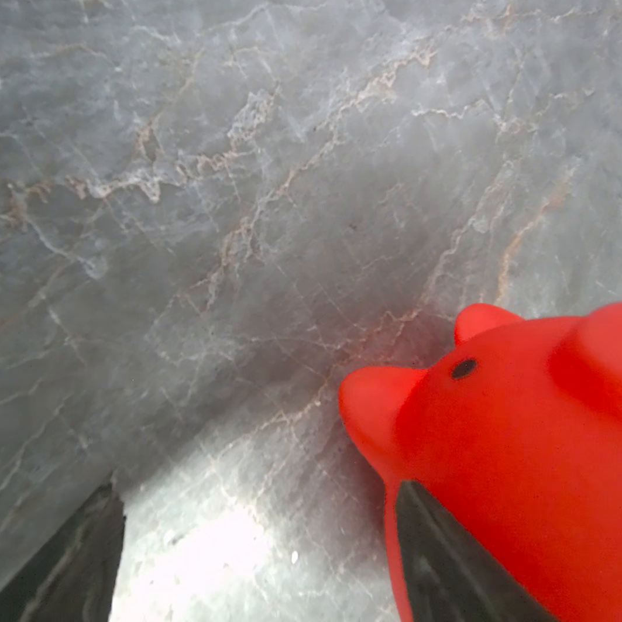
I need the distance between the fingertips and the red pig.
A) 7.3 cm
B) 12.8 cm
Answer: A
